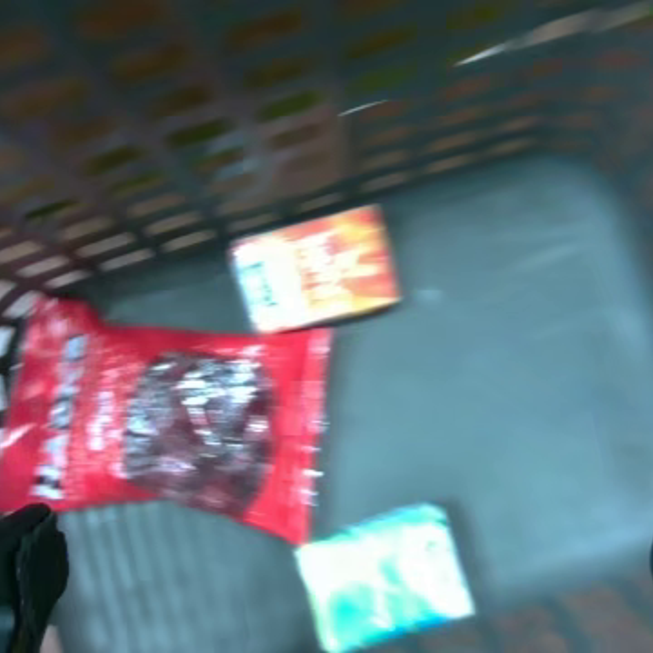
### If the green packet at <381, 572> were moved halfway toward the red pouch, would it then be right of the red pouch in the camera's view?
yes

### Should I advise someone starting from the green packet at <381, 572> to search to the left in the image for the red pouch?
yes

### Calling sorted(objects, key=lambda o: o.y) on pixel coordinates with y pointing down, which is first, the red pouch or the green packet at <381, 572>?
the red pouch

